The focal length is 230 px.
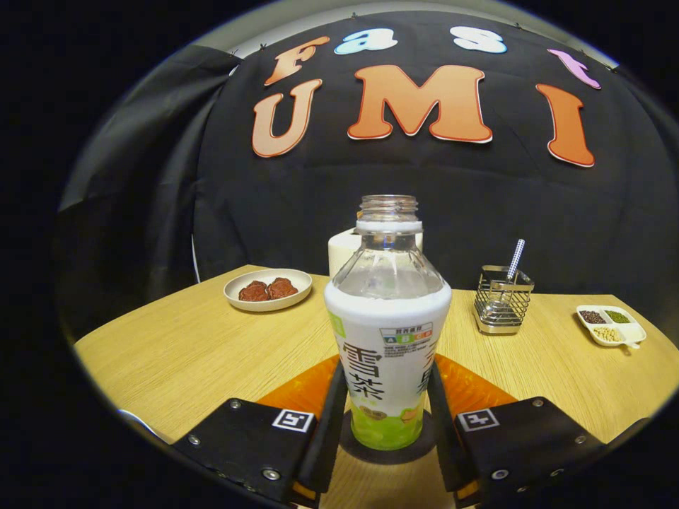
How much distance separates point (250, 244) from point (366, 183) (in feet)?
1.50

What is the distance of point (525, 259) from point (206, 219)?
1076mm

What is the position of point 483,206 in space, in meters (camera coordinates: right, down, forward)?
(0.287, -0.117, 0.398)

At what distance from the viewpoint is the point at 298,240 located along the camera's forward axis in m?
0.64

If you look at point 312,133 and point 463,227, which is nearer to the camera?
point 463,227

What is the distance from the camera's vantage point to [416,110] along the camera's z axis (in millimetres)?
405

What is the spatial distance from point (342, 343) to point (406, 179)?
1.477ft

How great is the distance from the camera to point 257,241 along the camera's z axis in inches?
28.44

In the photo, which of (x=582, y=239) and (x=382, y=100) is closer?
(x=582, y=239)

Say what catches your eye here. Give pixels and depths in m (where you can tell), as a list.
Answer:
- coaster (388, 457)
- uncapped bottle (388, 333): 0.081 m

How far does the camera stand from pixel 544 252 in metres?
0.35

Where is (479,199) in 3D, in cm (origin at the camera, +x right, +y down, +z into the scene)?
(27.9, -13.4, 39.8)

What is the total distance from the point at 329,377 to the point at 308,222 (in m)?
0.53

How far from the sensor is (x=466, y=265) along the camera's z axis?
44.2 centimetres

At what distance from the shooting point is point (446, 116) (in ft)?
1.24

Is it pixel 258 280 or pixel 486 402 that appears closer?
pixel 486 402

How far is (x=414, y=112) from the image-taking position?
16.08 inches

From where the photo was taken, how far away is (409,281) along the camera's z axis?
8.6 centimetres
